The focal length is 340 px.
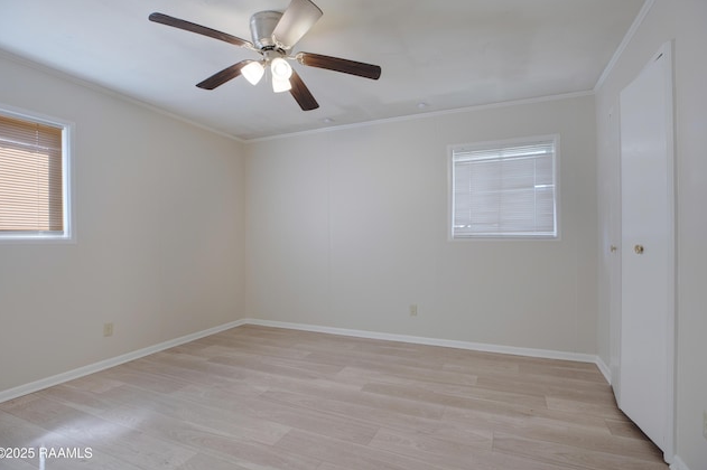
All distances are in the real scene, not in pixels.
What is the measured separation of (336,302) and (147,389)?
2155 millimetres

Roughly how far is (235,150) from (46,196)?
2267 millimetres

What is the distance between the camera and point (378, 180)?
4010mm

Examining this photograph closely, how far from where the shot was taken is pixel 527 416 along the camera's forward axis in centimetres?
222

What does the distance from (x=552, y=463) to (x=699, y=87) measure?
193 cm

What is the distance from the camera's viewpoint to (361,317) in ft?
13.4

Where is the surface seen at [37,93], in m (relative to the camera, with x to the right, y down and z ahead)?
(-2.51, -1.13, 2.66)

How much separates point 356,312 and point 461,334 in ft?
4.04

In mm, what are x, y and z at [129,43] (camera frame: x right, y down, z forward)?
(-1563, -1341, 2340)

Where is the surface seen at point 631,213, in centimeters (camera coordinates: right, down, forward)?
(175, -14, 211)

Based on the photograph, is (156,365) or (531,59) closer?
(531,59)

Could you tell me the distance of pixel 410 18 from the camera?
2.09 metres

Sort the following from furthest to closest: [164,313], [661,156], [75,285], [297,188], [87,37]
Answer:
[297,188] → [164,313] → [75,285] → [87,37] → [661,156]

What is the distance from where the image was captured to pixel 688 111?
61.6 inches

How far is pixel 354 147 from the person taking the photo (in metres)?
4.14

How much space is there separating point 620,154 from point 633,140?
0.72 feet

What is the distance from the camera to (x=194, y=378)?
9.40 feet

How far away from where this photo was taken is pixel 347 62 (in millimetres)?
1957

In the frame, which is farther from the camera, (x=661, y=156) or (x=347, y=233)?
(x=347, y=233)

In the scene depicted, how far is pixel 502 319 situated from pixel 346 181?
2.35m

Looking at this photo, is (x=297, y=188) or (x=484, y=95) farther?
(x=297, y=188)

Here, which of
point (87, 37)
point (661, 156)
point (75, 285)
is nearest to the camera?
point (661, 156)

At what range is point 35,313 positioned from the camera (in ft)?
8.61
